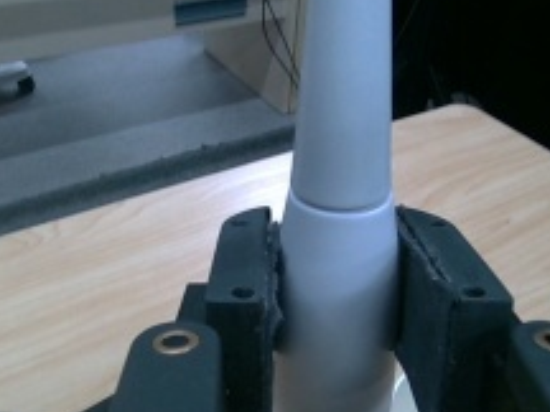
Estimate the depth separation of pixel (70, 212) relative to pixel (426, 375).
Answer:
I'd say 1.291m.
How far from the camera would you say the electric toothbrush near (334, 273) is?
Answer:
0.091m.
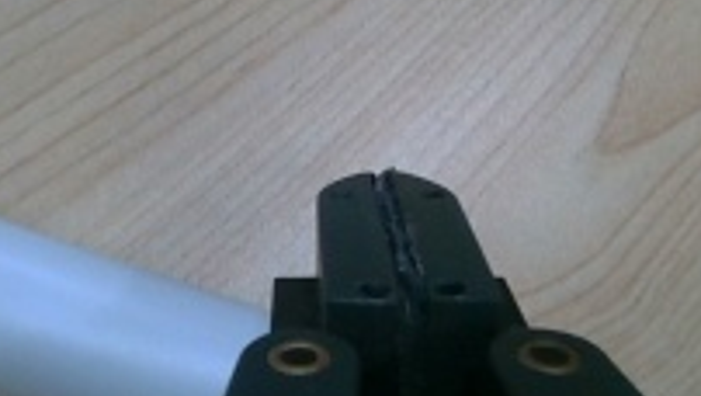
Estimate the depth separation of pixel (203, 175) relative to pixel (206, 303).
Answer:
I'd say 0.036m.
How far from the camera would you say pixel (470, 251) is?
Answer:
0.087m.
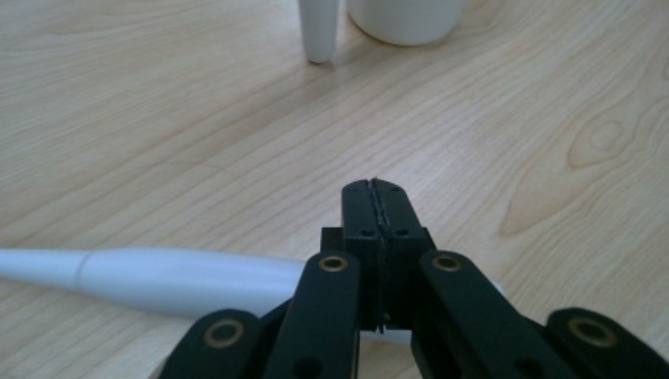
How far from the camera would you say the white plastic tube near (158, 277) is?
Answer:
0.124m.
